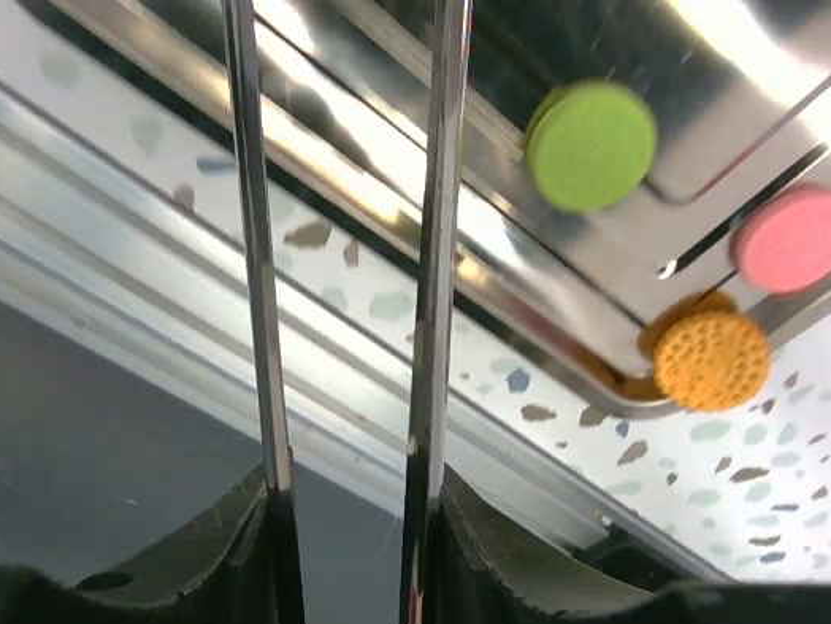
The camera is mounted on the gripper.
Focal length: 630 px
Tapping the orange round cookie at (714,358) on its left edge sends it which way, away from the centre or toward the centre of the image?
Away from the centre
After a vertical flip (top swapped with bottom), which half of the image would the pink cookie at (801,234) be in, right or left?
Right
